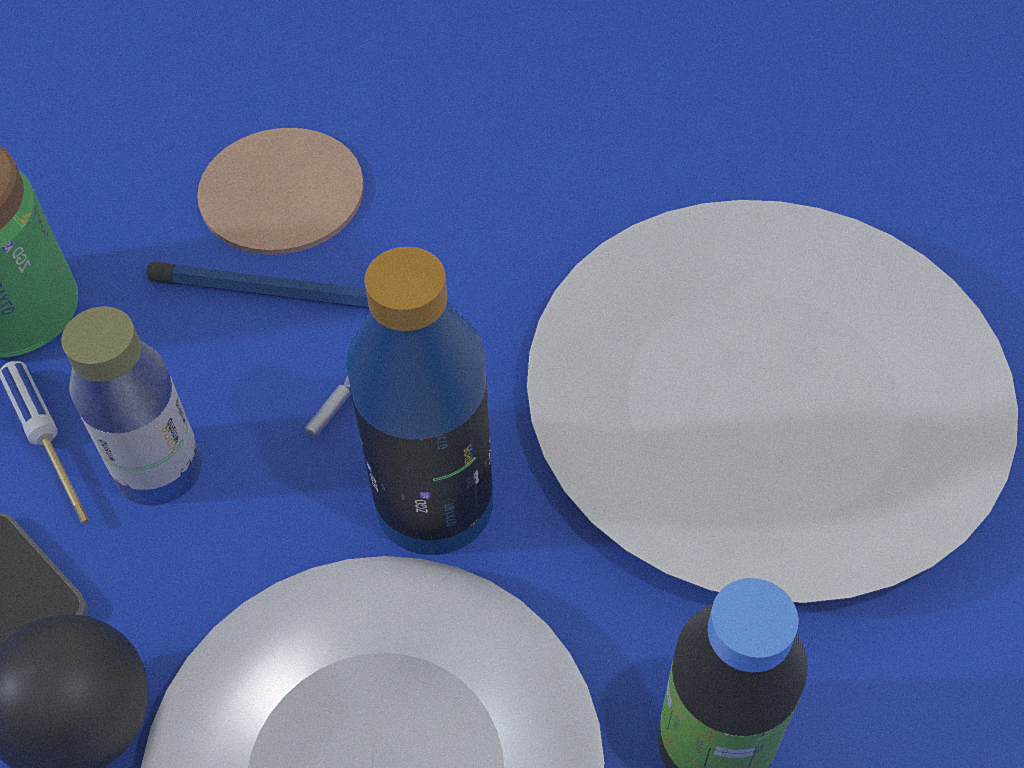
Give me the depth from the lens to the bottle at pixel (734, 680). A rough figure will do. about 47cm
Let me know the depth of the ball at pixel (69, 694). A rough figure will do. about 52cm
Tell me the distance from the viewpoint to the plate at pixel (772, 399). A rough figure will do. about 66cm
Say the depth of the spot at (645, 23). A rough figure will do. about 82cm
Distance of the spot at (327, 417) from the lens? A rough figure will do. about 65cm
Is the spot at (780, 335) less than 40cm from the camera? no
